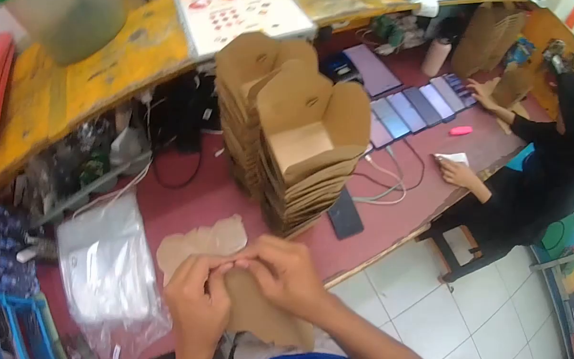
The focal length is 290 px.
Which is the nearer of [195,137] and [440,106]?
[195,137]

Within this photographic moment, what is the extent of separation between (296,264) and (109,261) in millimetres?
606

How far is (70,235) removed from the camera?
2.234 feet

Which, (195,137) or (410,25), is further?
(410,25)

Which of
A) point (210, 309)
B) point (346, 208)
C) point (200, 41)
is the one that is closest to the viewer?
point (210, 309)

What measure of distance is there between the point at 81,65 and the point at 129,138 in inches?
13.73

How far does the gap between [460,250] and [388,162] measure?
737mm

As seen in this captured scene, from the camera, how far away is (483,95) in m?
0.921

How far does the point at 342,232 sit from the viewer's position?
2.457 ft

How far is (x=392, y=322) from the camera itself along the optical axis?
1.344 m

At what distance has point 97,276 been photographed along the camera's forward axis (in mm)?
645

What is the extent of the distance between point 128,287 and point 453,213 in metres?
1.312

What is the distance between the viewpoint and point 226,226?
746mm

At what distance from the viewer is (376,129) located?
2.839 ft

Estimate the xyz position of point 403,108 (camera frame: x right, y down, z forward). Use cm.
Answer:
(39.1, -23.9, 90.5)

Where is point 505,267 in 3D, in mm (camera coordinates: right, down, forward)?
(1347, 527, 1367)

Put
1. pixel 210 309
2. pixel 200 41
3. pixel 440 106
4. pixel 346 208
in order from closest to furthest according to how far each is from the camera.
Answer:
pixel 210 309
pixel 200 41
pixel 346 208
pixel 440 106

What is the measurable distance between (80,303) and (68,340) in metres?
0.138

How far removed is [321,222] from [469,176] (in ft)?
1.617

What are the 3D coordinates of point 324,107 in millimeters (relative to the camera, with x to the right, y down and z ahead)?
(53, -102, 404)

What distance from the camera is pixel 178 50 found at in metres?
0.446

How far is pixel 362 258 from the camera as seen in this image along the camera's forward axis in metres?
0.725
